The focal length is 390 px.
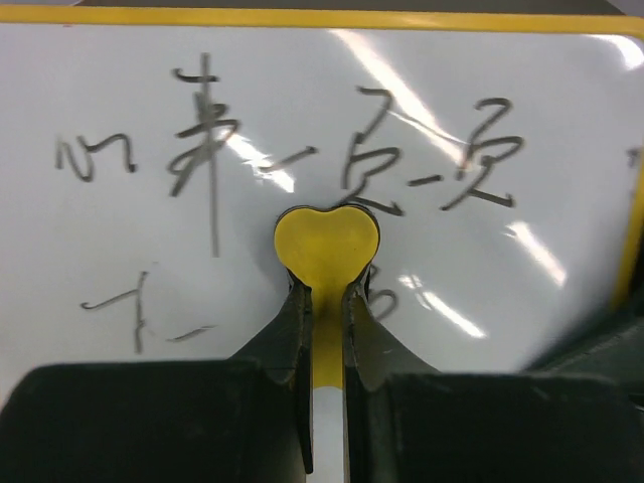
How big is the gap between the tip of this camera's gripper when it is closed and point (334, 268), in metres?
0.018

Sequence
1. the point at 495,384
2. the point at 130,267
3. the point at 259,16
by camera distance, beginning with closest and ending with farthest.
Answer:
the point at 495,384
the point at 259,16
the point at 130,267

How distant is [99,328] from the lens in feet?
0.567

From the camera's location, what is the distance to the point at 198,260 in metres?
0.166

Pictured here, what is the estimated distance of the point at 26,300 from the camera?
170 millimetres

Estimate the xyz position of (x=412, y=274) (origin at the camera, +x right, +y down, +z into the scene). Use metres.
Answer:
(0.036, 0.013, 0.166)

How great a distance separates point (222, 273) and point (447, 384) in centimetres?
14.5

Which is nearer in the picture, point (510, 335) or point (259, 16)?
point (259, 16)

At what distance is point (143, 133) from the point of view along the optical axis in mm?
154

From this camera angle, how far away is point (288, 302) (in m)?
0.122

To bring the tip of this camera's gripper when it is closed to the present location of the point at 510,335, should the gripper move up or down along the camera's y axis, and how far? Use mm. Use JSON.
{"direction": "down", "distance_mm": 22}

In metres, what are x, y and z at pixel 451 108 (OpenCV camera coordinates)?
(0.048, -0.051, 0.150)

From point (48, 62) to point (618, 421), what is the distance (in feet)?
0.627

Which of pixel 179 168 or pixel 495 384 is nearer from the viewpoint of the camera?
pixel 495 384

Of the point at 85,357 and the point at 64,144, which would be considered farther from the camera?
the point at 85,357

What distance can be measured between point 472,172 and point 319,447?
5.63 inches

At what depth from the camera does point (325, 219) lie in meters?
0.133

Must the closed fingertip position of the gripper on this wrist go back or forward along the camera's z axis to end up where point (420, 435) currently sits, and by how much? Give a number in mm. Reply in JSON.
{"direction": "back", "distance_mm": 116}

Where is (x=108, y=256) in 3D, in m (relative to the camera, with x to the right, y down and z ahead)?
(-0.093, 0.006, 0.166)

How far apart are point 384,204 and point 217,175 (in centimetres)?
6.8

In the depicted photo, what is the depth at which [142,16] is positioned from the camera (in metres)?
0.144

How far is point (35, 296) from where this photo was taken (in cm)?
17.0

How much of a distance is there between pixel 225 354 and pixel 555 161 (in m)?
0.160

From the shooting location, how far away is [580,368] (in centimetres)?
15.7

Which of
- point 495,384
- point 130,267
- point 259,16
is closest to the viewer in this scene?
point 495,384

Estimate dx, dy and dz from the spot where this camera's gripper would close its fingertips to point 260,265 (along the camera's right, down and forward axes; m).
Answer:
(-0.029, -0.009, 0.017)

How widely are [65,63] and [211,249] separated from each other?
88mm
